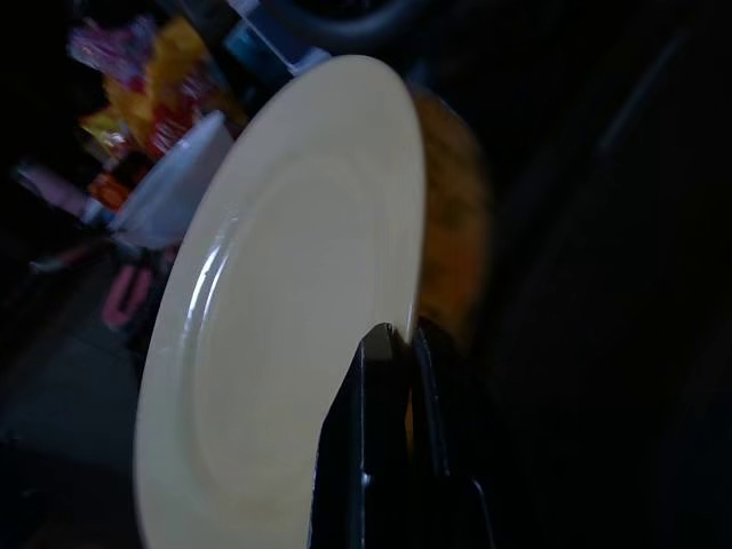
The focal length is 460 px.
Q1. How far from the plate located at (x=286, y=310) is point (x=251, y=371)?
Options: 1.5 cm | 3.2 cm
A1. 3.2 cm

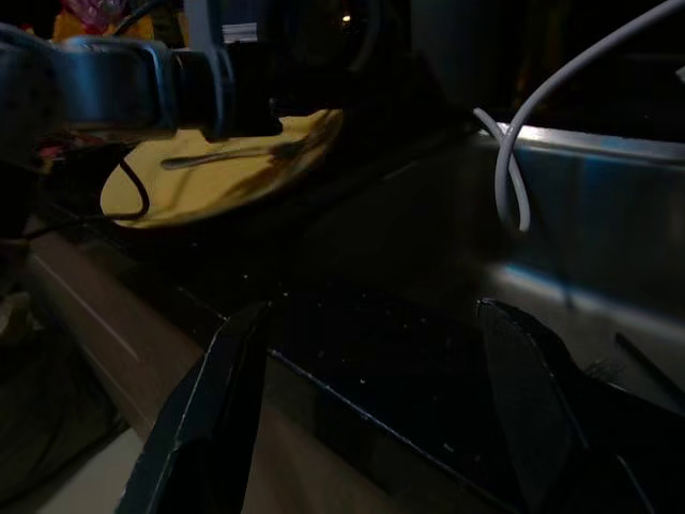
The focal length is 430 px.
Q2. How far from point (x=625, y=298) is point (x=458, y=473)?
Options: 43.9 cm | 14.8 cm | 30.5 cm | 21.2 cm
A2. 43.9 cm

